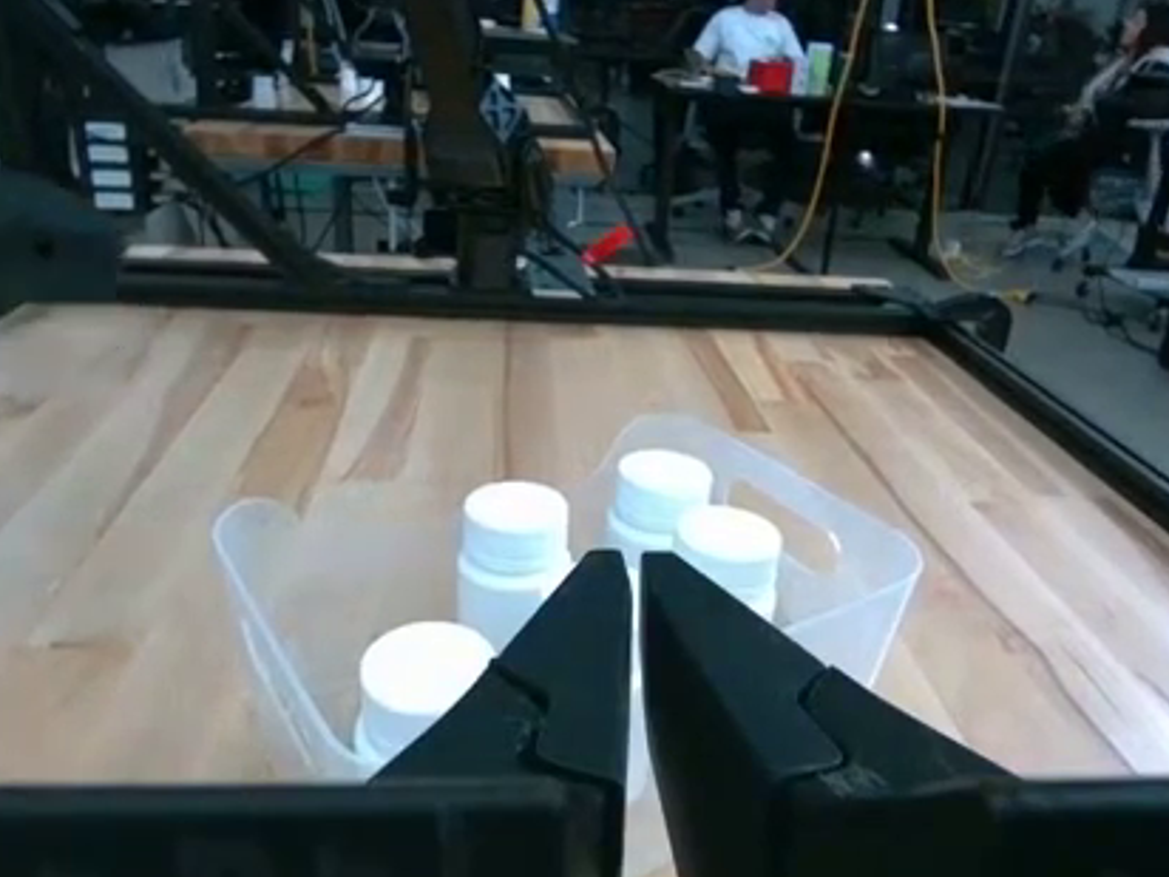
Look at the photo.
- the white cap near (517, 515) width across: 0.034 m.
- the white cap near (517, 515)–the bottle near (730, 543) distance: 0.071 m.
